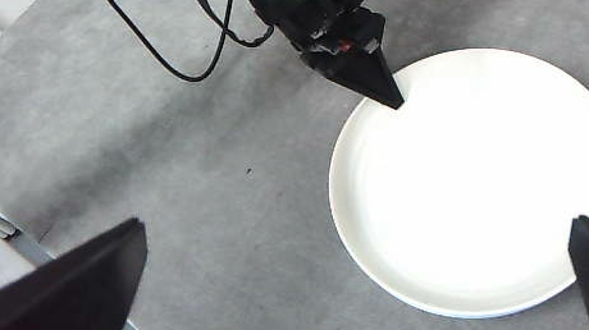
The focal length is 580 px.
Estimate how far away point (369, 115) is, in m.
0.48
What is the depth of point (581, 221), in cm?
12.0
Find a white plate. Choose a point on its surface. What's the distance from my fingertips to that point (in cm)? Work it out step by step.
Where the fingertips would meet: at (362, 235), depth ~ 12.3 cm
White plate: at (459, 188), depth ~ 43.1 cm
Ahead = object depth - fingertip depth = 43.1 - 12.3 = 30.8 cm
Right of the fingertips ~ 7.5 cm
Down from the fingertips ~ 3.9 cm
Straight-line distance = sqrt(ahead**2 + right**2 + down**2) = sqrt(30.8**2 + 7.5**2 + 3.9**2) = 31.9 cm
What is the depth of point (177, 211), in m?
0.51
